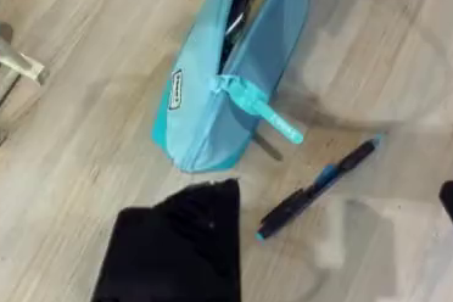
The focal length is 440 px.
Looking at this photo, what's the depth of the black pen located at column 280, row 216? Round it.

0.38 m

